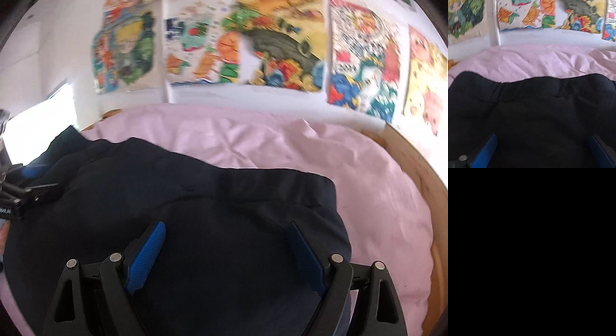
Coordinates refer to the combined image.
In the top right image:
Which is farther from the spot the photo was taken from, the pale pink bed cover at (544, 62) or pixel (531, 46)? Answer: Pixel (531, 46)
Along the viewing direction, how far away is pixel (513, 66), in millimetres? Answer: 337 millimetres
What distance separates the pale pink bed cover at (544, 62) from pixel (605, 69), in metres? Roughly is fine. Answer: 0.25 metres
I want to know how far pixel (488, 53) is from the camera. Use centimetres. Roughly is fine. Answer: 39 centimetres
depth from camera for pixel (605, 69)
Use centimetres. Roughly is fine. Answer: 37 centimetres
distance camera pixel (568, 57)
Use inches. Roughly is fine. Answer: 16 inches
